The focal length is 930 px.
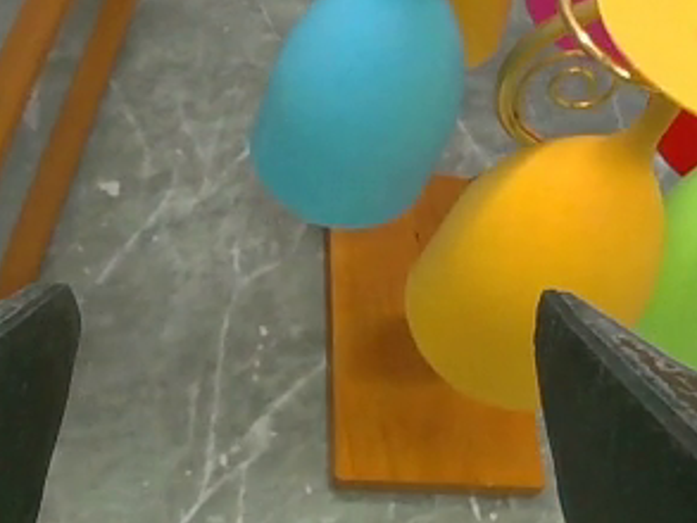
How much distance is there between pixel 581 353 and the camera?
12.8cm

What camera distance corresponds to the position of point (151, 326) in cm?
54.6

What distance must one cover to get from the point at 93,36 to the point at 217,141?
0.111m

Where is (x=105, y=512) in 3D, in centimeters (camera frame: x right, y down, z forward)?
(-12.5, 12.8, 48.7)

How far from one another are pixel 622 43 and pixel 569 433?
13.5 centimetres

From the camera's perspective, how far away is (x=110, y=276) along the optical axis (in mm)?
556

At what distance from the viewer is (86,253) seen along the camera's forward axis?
0.560 meters

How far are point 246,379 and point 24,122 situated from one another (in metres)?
0.218

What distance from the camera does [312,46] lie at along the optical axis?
33.6cm

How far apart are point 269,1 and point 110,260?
0.261 metres

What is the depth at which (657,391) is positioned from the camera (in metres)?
0.104

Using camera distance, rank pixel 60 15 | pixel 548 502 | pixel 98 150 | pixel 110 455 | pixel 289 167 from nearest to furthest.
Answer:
pixel 289 167 < pixel 60 15 < pixel 110 455 < pixel 548 502 < pixel 98 150

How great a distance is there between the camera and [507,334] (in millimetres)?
326

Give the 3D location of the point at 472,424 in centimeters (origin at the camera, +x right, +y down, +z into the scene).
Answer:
(7.0, 9.2, 53.7)

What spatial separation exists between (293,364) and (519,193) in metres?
0.273

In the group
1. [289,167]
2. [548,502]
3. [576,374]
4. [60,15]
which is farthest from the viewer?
[548,502]

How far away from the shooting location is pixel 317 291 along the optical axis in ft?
1.914

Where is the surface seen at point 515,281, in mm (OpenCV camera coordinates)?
(56, 6, 313)

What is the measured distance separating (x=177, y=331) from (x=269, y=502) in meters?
0.112

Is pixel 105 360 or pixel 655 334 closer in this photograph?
pixel 655 334

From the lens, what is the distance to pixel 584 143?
30.4 centimetres

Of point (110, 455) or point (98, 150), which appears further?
point (98, 150)

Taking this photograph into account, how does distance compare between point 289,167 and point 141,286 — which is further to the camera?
point 141,286
